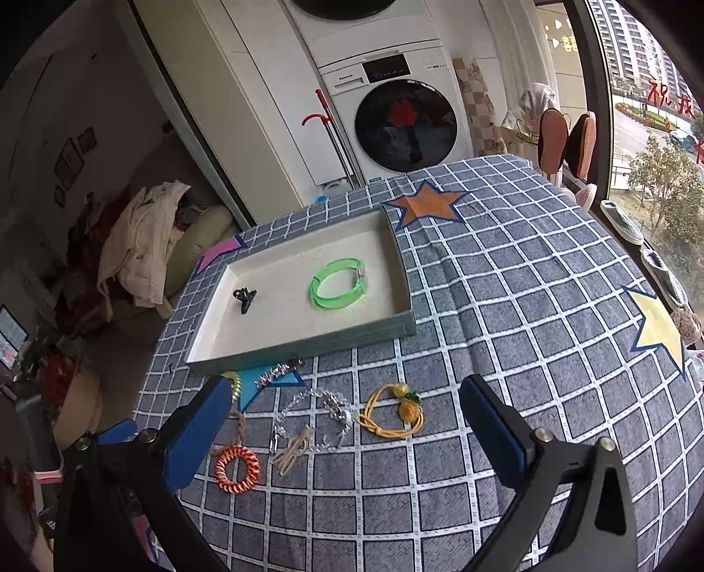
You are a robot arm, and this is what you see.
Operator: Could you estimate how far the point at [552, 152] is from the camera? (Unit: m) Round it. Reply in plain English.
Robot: The point at [552, 152] is at a depth of 0.58 m.
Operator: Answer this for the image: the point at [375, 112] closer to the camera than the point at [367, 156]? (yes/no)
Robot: yes
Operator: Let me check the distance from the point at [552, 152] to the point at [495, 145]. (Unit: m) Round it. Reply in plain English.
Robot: Taking depth into account, the point at [552, 152] and the point at [495, 145] are 0.61 m apart.
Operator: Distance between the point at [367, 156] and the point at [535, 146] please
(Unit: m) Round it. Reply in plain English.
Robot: The estimated distance from the point at [535, 146] to the point at [367, 156] is 0.79 m.
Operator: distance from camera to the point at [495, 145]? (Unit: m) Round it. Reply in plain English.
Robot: Relative to the camera, the point at [495, 145] sits at a depth of 1.08 m.
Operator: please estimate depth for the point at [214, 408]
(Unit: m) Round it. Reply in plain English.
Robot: The camera is separated from the point at [214, 408] by 0.09 m.
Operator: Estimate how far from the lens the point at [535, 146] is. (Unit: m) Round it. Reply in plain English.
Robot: The distance from the camera to the point at [535, 146] is 0.67 m.
